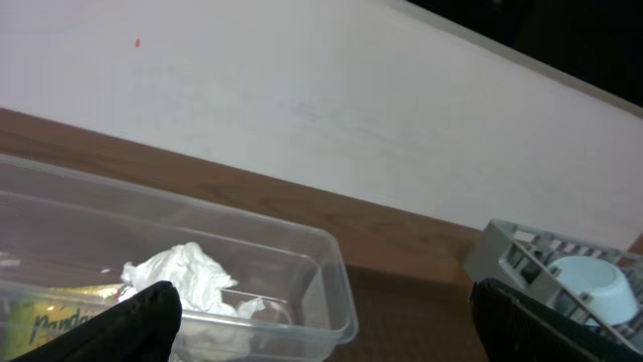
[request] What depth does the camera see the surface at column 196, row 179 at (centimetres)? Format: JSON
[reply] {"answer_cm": 53.9}
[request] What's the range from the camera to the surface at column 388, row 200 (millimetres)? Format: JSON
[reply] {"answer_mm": 700}
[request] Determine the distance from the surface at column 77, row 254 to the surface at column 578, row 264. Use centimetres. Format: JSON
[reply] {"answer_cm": 66.5}
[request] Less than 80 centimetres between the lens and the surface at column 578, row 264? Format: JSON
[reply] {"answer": true}
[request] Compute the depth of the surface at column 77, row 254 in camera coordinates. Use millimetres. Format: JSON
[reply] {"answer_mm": 307}
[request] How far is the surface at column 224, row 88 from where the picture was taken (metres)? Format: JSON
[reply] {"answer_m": 0.558}
